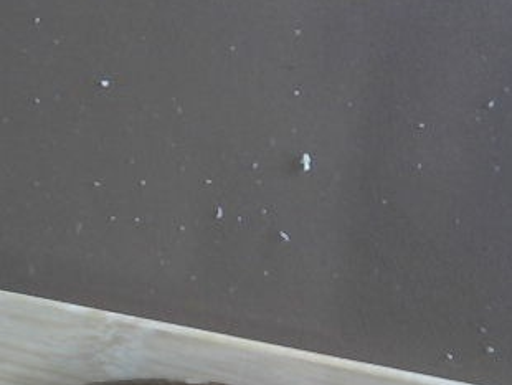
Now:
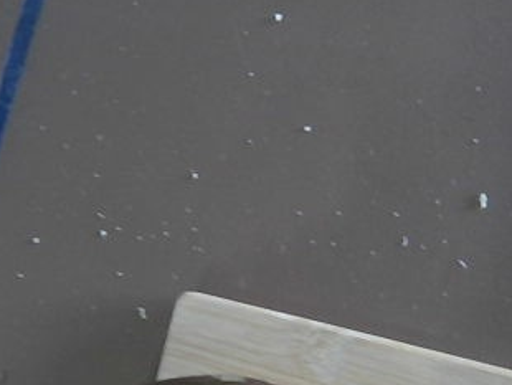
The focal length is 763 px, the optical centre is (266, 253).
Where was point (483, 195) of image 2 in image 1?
[306, 156]
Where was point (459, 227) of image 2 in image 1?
[280, 193]
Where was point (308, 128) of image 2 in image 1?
[105, 82]
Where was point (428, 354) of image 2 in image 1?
[243, 344]
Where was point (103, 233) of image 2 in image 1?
out of view
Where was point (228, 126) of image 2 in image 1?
[11, 82]
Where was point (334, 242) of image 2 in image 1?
[138, 216]
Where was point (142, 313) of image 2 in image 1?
out of view
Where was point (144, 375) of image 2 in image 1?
out of view
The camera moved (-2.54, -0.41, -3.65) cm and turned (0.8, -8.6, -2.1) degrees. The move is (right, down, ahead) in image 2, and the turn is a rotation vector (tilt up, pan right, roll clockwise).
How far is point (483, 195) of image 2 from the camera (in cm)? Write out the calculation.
In image 1: (306, 156)
Lens distortion: small
Without the rotation = (306, 156) rotated by (-0.8, 8.6, 2.1) degrees = (426, 169)
Parallax in x = 426 - 483 = -57 px
Pixels from centre = 426 - 266 = 160 px
Depth = (focal length · move right - pixels from centre · move ahead) / parallax = (763 · (-2.54) - 160 · (-3.65)) / (-57) = (-1938.02 - (-584)) / (-57) = -1354.02 / (-57) = 23.8 cm
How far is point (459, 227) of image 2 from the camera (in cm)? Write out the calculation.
In image 1: (280, 193)
Lens distortion: small
Without the rotation = (280, 193) rotated by (-0.8, 8.6, 2.1) degrees = (398, 206)
Parallax in x = 398 - 459 = -61 px
Pixels from centre = 398 - 266 = 132 px
Depth = (focal length · move right - pixels from centre · move ahead) / parallax = (763 · (-2.54) - 132 · (-3.65)) / (-61) = (-1938.02 - (-481.8)) / (-61) = -1456.22 / (-61) = 23.9 cm
